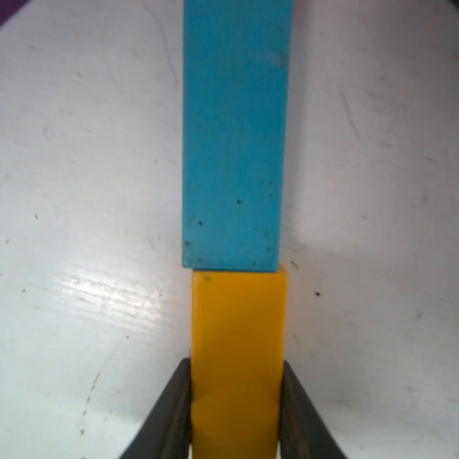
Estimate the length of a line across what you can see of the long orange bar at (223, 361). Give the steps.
Physical size ≈ 2.8 cm
Endpoints: (191, 361), (283, 362)
Size in pixels = √((283 − 191)² + (362 − 361)²) = 92 px
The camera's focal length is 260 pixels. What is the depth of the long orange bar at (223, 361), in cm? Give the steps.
Depth = focal length × physical size / size in pixels = 260 × 2.8 / 92 = 7.9 cm
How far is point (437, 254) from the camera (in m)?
0.09
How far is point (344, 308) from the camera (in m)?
0.10
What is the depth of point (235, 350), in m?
0.08
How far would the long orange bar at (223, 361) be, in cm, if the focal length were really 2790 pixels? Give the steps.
Depth = focal length × physical size / size in pixels = 2790 × 2.8 / 92 = 84.9 cm
